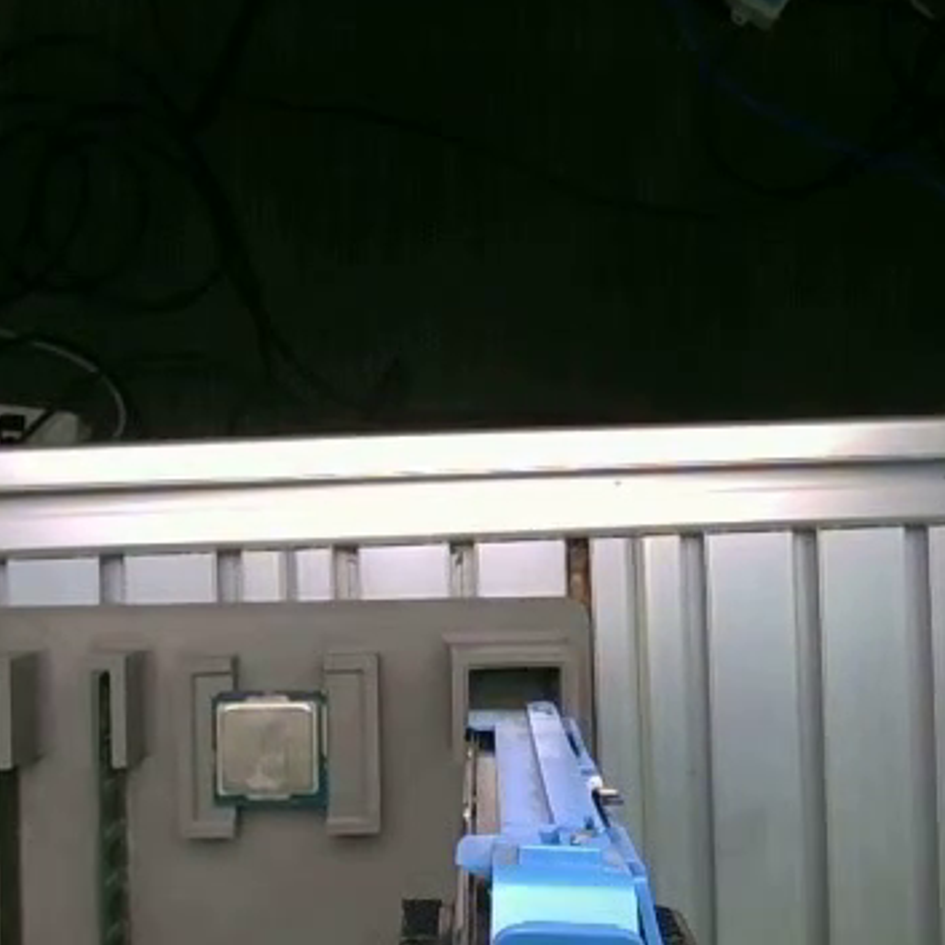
Q1. how wide the processor chip at <266, 734> is?
A1. 3.5 centimetres

